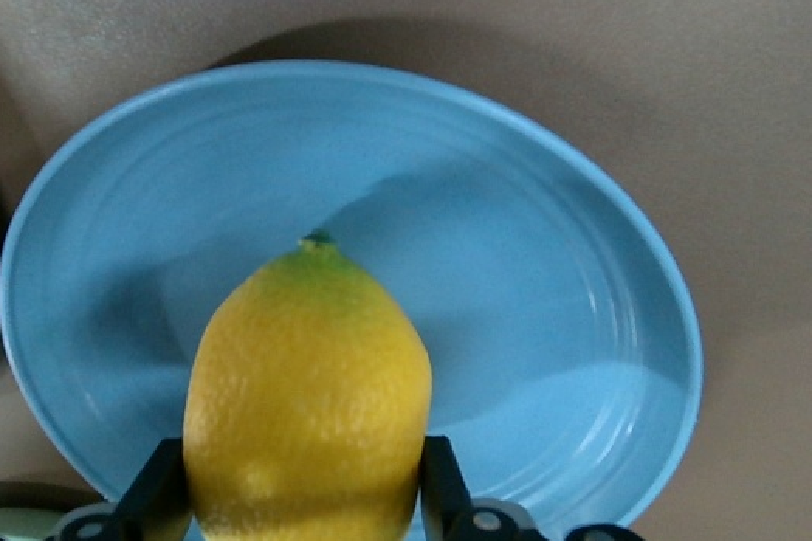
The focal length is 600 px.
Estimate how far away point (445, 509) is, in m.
0.121
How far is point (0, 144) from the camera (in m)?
0.192
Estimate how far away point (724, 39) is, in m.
0.143
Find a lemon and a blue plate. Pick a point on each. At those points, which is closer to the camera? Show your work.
Lemon: pixel (307, 400), depth: about 12.8 cm
Blue plate: pixel (543, 292), depth: about 17.5 cm
Compare the depths: 12.8 < 17.5
Answer: lemon
